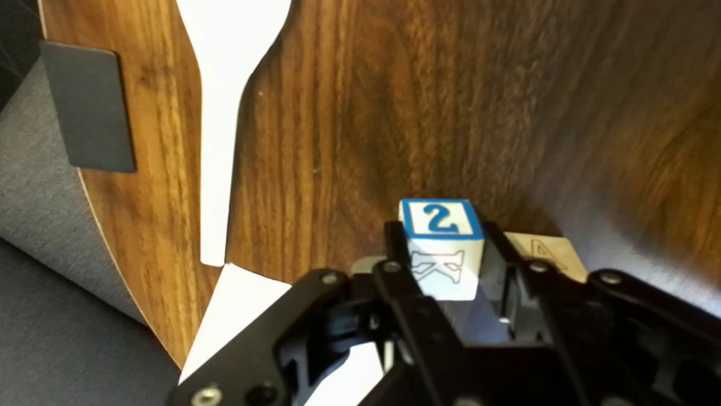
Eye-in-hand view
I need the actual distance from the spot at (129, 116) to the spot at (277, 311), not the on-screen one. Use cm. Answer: 11.1 centimetres
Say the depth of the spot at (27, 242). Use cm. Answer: 97.7 centimetres
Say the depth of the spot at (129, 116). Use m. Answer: 0.166 metres
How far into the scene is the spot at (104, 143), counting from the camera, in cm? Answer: 17.0 centimetres
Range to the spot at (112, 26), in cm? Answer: 14.8 centimetres
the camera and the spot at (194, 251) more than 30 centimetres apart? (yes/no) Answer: No
